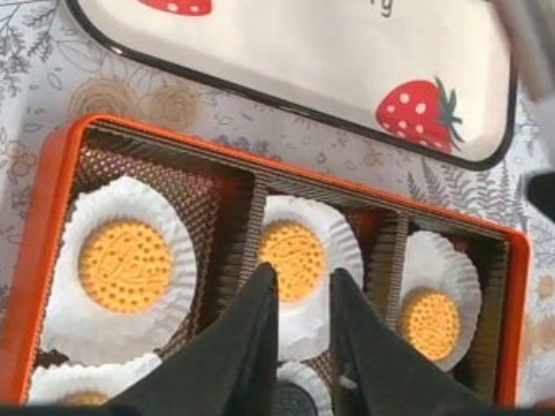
Once the photo is flipped top to bottom, which side of the frame holds the orange-yellow cookie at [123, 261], left or right?
left
Does the orange-yellow cookie appear somewhere other than left of the photo's centre?
no
